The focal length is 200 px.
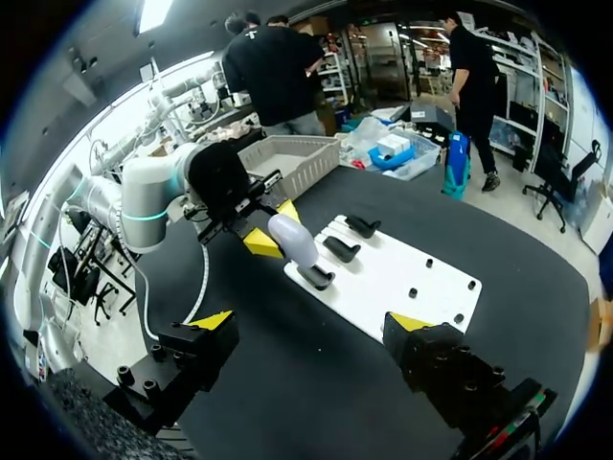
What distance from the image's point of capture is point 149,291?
404 mm

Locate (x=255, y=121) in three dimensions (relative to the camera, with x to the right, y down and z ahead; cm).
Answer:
(-39.5, -85.1, 122.1)

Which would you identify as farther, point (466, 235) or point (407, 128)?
point (407, 128)

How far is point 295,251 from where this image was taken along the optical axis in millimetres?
169

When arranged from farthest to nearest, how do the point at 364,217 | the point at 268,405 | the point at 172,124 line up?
the point at 172,124, the point at 364,217, the point at 268,405

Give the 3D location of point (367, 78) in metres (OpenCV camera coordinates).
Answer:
(1.039, -2.994, 2.721)

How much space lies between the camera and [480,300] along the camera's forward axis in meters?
0.22

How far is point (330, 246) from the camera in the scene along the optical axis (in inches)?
12.51

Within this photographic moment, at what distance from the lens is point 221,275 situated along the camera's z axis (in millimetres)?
383

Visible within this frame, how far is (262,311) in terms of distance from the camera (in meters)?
0.31

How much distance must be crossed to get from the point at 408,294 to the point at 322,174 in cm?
39.3

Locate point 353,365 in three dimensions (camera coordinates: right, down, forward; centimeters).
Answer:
(5.5, 16.1, 22.0)

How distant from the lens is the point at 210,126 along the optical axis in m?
2.73

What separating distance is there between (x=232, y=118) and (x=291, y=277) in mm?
3688

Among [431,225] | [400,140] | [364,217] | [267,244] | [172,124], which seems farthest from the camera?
[172,124]

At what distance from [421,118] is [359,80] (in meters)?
2.44

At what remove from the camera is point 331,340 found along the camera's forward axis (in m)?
0.25

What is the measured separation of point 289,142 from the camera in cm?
65.7

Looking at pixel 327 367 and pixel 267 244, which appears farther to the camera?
pixel 327 367

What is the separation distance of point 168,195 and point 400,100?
5.46 m

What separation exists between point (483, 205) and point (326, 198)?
65.33 inches

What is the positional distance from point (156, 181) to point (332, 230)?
333mm

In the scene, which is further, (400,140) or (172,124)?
(172,124)
